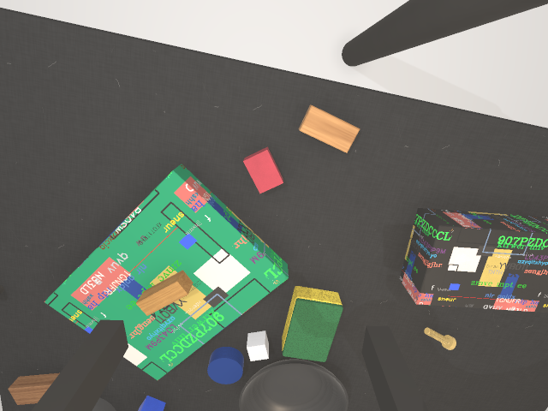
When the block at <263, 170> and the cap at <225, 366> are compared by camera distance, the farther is the cap.
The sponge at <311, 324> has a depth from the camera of 394 mm.
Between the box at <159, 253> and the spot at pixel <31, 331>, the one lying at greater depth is the spot at pixel <31, 331>.
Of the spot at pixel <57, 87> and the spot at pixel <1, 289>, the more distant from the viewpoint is the spot at pixel <1, 289>.
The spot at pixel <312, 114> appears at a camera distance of 320 mm.
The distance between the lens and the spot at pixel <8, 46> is 312 mm.
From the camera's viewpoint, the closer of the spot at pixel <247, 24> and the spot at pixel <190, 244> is the spot at pixel <190, 244>.
